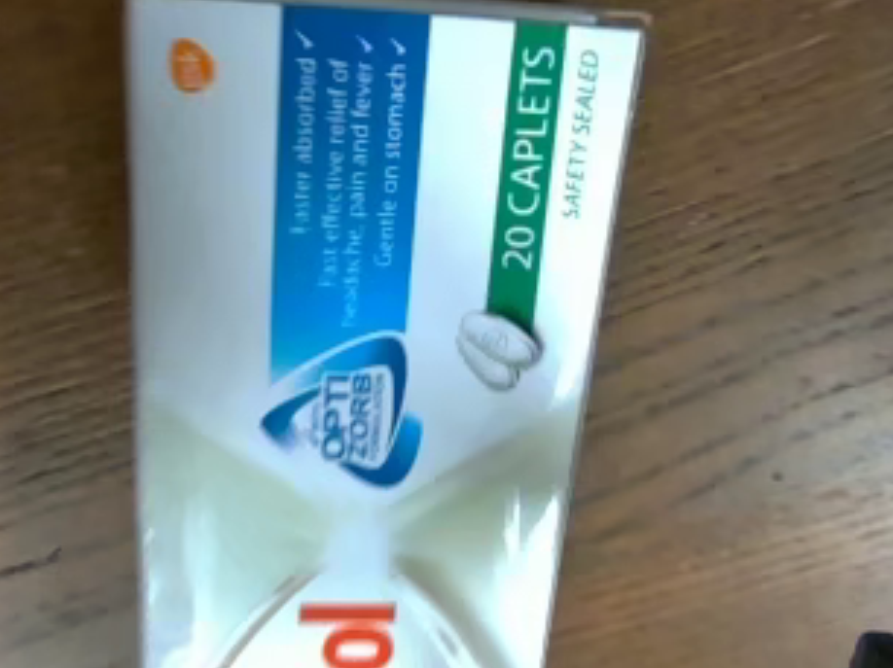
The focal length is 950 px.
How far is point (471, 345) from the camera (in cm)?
10.4
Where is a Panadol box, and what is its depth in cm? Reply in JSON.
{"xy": [377, 132], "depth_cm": 9.5}
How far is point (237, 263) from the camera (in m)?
0.10
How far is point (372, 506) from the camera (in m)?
0.11
